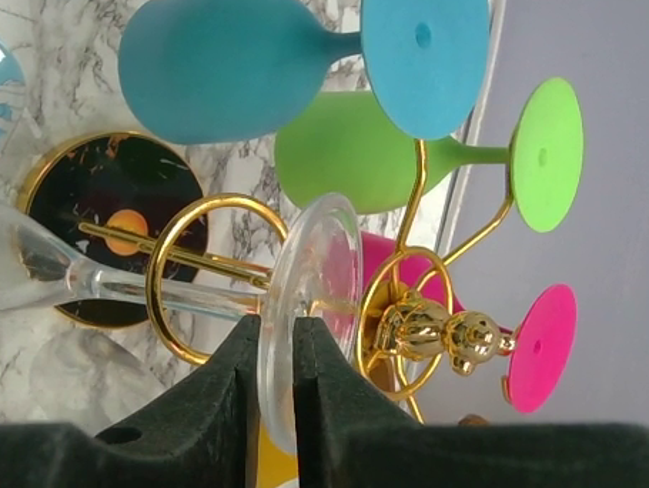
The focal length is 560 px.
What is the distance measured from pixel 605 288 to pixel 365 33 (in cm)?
59.7

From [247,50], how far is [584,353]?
587 millimetres

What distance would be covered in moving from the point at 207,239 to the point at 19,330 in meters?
0.165

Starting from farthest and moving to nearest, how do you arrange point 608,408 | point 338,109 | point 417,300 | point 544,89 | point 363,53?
1. point 608,408
2. point 338,109
3. point 544,89
4. point 417,300
5. point 363,53

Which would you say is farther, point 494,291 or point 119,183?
point 494,291

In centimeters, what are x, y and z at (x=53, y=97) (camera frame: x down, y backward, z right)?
(-10.5, -39.7, -19.5)

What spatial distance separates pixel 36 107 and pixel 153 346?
0.215m

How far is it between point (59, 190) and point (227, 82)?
0.673 feet

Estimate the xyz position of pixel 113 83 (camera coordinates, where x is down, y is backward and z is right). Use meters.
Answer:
(-0.123, -0.426, -0.162)

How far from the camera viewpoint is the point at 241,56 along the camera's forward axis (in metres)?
0.241

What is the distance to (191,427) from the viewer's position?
3.01 inches

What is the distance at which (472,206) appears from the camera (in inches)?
31.57

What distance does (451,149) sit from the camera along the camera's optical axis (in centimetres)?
31.6

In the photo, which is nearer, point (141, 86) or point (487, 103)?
point (141, 86)

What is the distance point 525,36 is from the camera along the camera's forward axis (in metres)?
0.797

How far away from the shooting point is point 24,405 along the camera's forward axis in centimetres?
41.2

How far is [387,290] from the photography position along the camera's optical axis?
0.777 feet

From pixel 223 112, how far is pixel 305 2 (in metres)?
0.340

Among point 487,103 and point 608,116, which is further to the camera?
point 487,103

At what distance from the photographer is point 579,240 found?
2.288ft

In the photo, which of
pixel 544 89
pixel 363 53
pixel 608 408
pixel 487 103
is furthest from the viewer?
pixel 487 103

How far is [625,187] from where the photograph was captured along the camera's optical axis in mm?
675

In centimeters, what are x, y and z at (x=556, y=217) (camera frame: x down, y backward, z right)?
(-1.4, -29.4, 12.0)
